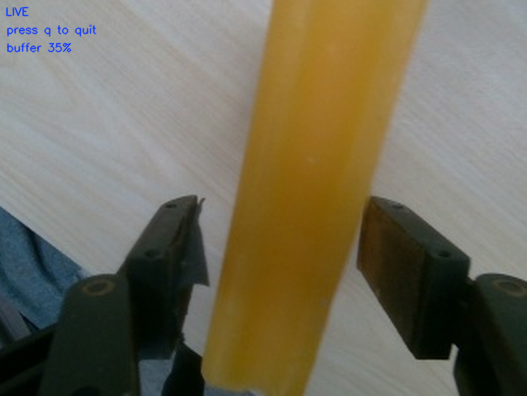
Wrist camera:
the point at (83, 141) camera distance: 148 mm.
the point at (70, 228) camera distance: 160 mm.
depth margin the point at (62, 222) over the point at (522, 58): 31 mm.
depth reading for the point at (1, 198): 159 mm.
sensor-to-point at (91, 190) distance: 154 mm.
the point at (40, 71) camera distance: 140 mm.
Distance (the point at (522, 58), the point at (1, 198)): 219 mm.
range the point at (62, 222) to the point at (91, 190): 23 mm.
